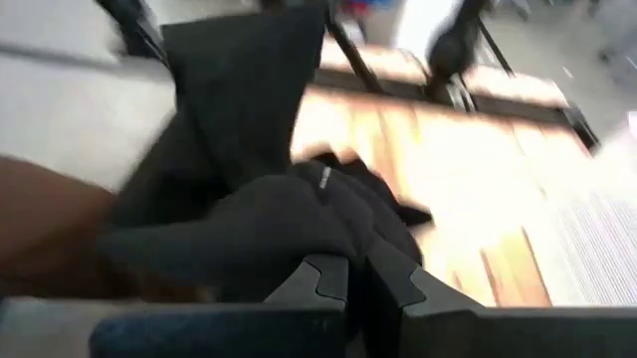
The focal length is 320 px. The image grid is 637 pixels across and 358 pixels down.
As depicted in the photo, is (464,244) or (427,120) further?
(427,120)

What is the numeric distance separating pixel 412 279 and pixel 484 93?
81.6cm

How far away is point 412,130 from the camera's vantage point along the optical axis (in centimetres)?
64.3

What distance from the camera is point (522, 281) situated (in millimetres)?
478

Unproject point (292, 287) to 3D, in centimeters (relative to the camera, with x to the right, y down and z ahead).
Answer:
(-0.5, 2.1, 6.3)

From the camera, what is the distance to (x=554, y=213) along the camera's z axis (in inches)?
18.98

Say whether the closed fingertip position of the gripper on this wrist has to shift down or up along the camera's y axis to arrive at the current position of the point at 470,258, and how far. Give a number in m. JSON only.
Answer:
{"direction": "down", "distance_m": 0.098}

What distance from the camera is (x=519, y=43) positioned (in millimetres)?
2867

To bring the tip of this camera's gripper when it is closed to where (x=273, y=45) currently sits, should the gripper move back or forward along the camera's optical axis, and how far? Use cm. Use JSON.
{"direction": "forward", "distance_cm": 7.5}

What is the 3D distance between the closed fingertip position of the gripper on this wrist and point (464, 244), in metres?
0.454

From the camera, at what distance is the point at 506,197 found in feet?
1.898

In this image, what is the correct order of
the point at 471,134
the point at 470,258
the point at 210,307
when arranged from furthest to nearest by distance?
the point at 471,134
the point at 470,258
the point at 210,307

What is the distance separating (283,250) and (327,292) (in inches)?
1.44

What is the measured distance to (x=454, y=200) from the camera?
552mm

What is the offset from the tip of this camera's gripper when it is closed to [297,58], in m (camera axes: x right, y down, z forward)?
(-0.024, -0.090, 0.077)

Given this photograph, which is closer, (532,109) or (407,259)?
(407,259)

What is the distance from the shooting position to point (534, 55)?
2.776 metres

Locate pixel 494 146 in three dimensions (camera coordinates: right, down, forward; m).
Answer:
(0.358, -0.072, 0.659)

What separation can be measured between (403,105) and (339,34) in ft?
0.698

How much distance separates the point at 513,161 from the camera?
2.103 feet

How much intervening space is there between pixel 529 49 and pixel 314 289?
353.2 cm

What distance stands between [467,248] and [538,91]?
562 mm

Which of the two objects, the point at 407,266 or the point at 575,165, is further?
the point at 575,165

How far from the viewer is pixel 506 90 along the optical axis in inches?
30.84

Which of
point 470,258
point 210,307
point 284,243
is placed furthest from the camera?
point 470,258

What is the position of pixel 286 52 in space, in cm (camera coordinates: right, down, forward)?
(-1.9, -7.5, 18.5)

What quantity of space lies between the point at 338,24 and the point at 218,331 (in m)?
0.603
